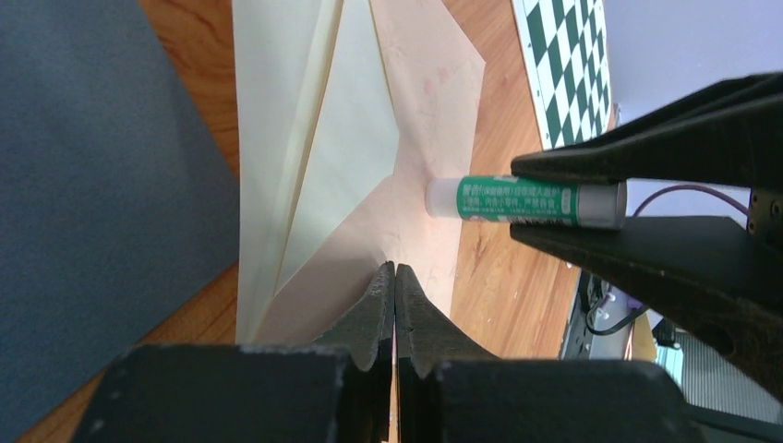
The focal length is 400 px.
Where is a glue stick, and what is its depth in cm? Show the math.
Pixel: (507, 198)
Edges: (427, 195), (625, 206)
Apparent span = sqrt((625 - 427)**2 + (206 - 195)**2) = 198 px
Actual span ~ 7.6 cm
Distance from the camera = focal length * actual span / apparent span = 400 * 7.6 / 198 = 15.4 cm
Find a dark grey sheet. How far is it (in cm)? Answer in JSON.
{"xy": [121, 186], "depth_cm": 8.1}
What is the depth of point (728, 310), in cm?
9.4
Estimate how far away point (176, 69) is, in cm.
9.0
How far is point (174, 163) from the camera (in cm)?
8.9
